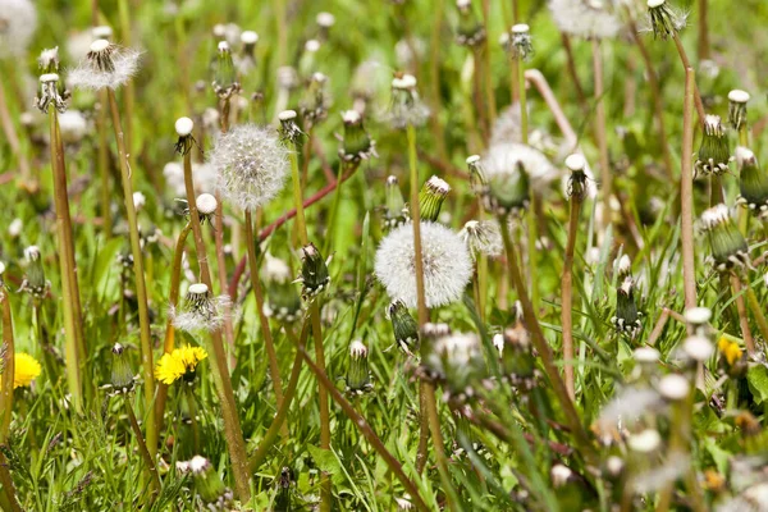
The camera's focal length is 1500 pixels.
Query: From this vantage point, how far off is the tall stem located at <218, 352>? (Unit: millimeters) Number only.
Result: 676
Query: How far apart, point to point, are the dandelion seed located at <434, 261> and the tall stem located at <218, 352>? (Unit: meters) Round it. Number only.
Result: 0.11
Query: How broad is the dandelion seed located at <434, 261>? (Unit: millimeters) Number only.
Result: 44
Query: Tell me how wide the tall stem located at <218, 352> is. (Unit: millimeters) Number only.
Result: 5
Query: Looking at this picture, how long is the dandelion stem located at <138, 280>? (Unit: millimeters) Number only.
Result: 174
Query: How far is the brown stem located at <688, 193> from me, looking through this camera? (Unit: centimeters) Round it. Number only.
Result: 69
